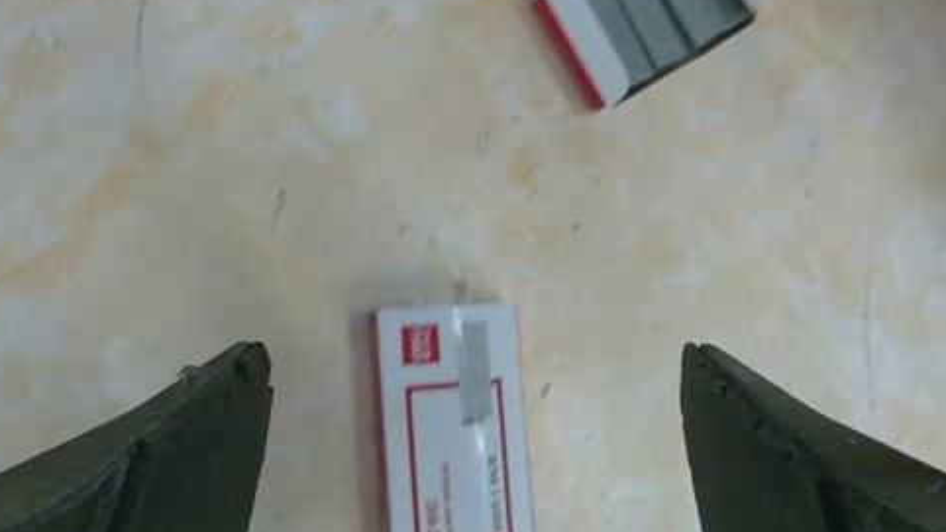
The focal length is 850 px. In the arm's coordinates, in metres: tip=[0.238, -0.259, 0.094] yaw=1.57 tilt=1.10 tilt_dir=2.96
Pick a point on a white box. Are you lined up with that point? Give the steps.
White box: at (444, 346)
Where the gripper would land, going straight down: (382, 385)
Error right in the image ~ 0.016 m
Error up in the image ~ 0.010 m
Image right, in the arm's axes = (cos(yaw), sin(yaw)) = (cos(1.57), sin(1.57)) = (0.001, 1.000)
Image up, in the arm's axes = (-sin(yaw), cos(yaw)) = (-1.000, 0.001)
Move = error right * image right + error up * image up = 0.016 * (0.001, 1.000) + 0.010 * (-1.000, 0.001) = (-0.010, 0.016) m
New position = tip + move = (0.238, -0.259) + (-0.010, 0.016) = (0.228, -0.243) m
Distance to move = sqrt((-0.010)**2 + 0.016**2) = 0.019 m
Lined up (within 0.02 m)? 0.019 < 0.02, so yes
